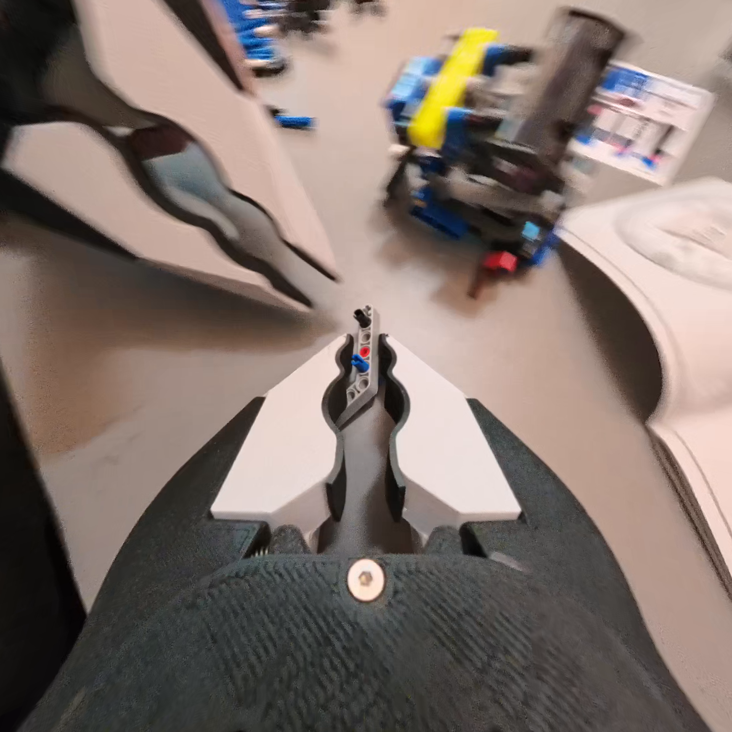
Is the distance from the camera to the thin grey beam at pixel (362,376) smaller than the distance from the camera to the printed sheet at pixel (641,122)?
yes

camera to the point at (645,632) distance pls
48 mm.

From the point at (498,200), how far is the printed sheet at pixel (641,122)?
It comes to 151 mm.

camera distance: the point at (36,187) less than the point at (55,589)?
yes

What's the camera depth reading for the point at (5,302)?
172 mm.

dist the point at (645,632) to the thin grey beam at pixel (362,376)?
108 mm

Please report the distance between the lens and the point at (166,66).
Depth: 88 mm.

